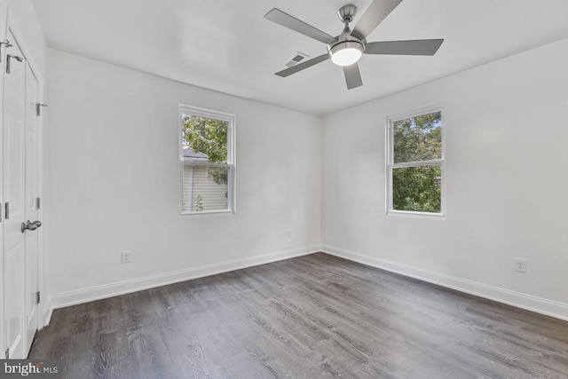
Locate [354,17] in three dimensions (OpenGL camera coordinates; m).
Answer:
(0.56, 1.36, -2.06)

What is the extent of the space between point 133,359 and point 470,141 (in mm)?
3828

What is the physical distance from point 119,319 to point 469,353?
2879 mm

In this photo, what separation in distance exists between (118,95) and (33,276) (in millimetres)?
1937

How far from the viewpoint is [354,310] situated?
258 cm

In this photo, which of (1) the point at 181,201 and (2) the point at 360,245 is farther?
(2) the point at 360,245

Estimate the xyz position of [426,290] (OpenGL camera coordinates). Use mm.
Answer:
(1665, -1183, -3053)

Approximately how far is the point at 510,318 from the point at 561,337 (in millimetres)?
341

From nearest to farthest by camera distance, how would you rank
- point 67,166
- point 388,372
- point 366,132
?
point 388,372
point 67,166
point 366,132

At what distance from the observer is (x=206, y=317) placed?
2.43m

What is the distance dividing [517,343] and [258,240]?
3054 millimetres

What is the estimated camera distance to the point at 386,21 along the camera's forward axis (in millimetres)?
2154

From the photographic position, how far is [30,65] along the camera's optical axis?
190 centimetres

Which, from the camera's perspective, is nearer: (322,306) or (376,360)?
(376,360)

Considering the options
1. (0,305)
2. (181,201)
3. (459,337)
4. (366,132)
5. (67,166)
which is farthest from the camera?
(366,132)

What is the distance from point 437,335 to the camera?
214 centimetres

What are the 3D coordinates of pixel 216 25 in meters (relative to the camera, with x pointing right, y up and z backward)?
(-0.57, 1.38, -2.19)

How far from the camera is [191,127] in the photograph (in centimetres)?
349

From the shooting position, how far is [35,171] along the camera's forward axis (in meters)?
2.07

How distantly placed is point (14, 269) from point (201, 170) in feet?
7.23

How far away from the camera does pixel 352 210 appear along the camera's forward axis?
4340mm

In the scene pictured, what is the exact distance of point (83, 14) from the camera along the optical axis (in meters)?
2.07

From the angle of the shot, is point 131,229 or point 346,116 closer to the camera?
point 131,229
